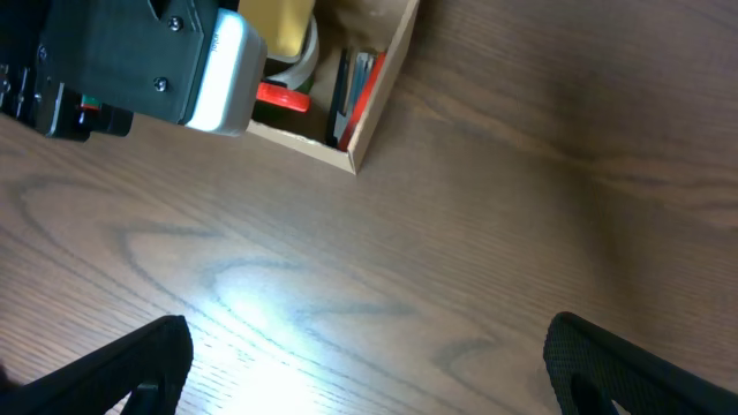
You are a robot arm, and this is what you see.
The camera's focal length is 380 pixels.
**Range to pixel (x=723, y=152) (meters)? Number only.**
0.359

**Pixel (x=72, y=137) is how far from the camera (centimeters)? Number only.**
14.8

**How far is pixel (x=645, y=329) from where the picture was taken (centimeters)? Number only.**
34.9

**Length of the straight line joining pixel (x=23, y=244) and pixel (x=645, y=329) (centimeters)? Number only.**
59.8

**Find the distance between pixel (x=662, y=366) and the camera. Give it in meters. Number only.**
0.064

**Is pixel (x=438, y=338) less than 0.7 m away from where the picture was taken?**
Yes.

